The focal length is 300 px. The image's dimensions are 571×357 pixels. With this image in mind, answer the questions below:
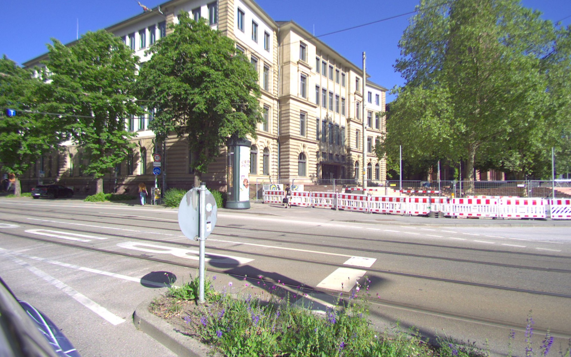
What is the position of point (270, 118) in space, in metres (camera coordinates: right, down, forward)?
(-1.20, -6.49, 33.65)

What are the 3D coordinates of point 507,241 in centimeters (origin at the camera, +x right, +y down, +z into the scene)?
(621, 170, 812)

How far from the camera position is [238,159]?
19.0 metres

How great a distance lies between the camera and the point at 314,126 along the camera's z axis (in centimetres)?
3749

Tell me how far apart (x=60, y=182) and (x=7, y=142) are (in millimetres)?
9744

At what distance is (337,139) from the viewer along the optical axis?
43.6m

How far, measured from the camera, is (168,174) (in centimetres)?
2967

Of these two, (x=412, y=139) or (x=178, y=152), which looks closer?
(x=412, y=139)

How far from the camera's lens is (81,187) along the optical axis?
3753cm

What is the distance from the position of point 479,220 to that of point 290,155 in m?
21.8

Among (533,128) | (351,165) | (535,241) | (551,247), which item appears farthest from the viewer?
(351,165)

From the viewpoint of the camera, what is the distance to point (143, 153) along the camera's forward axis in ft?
110

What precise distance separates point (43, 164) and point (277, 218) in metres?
45.4

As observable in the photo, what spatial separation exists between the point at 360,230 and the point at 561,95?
29237mm

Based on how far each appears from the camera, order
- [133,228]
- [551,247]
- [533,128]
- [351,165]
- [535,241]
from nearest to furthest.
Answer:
[551,247], [535,241], [133,228], [533,128], [351,165]

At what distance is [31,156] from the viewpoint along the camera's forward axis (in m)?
36.9

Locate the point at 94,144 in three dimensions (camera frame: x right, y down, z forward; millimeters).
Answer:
(-16423, -2825, 26104)

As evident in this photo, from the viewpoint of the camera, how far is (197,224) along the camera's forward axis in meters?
11.7

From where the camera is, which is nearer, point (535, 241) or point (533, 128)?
point (535, 241)

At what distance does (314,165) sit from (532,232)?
90.3ft

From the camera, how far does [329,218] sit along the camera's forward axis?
48.6ft

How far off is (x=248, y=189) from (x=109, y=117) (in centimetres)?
1780

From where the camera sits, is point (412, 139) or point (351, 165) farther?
point (351, 165)
